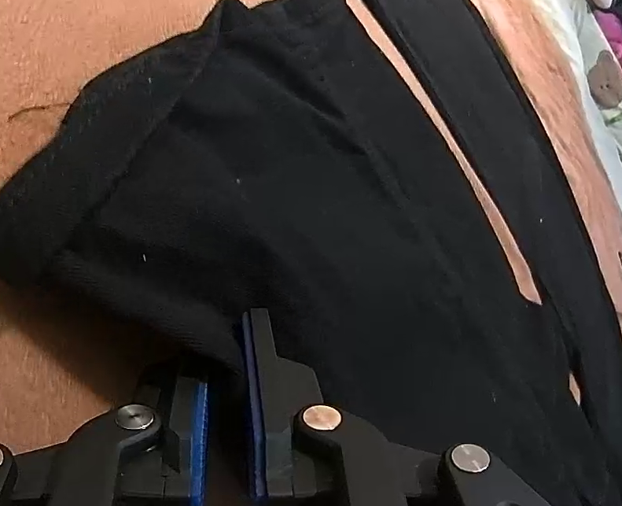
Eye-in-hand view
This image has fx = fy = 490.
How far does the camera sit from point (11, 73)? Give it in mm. about 100 mm
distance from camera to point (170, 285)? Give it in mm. about 112 mm
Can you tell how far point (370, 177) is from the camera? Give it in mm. about 205 mm
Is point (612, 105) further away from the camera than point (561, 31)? yep
